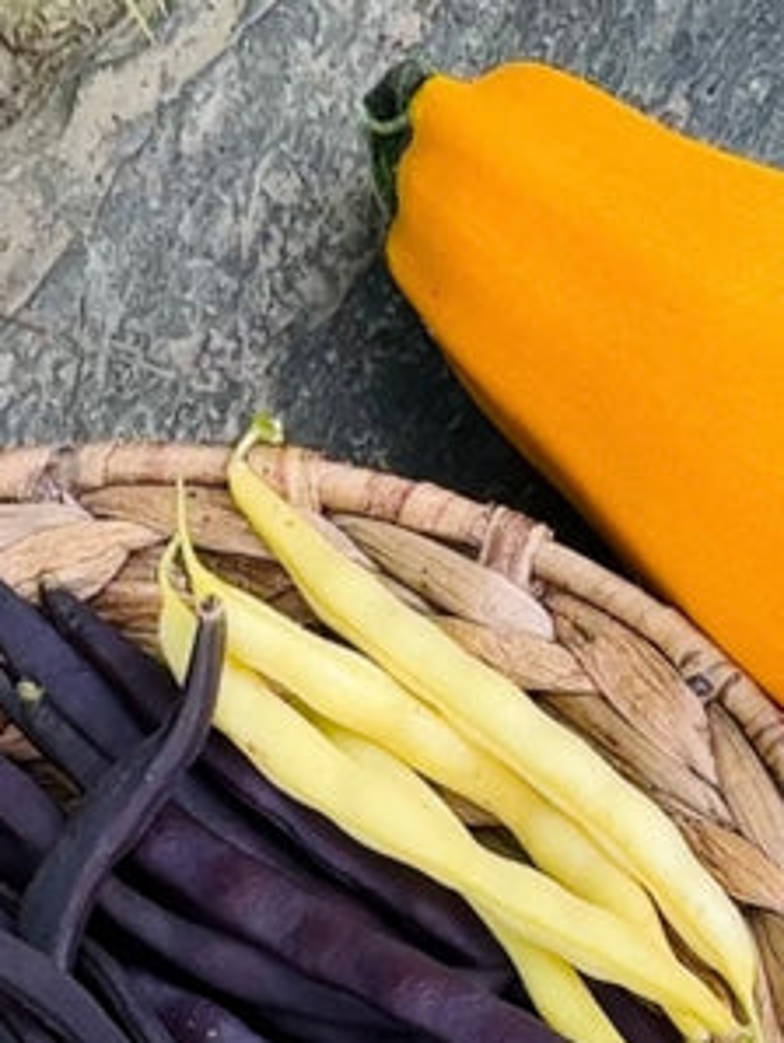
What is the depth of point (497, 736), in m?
0.63
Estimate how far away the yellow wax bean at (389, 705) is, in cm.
63.8
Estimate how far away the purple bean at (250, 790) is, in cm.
64.3
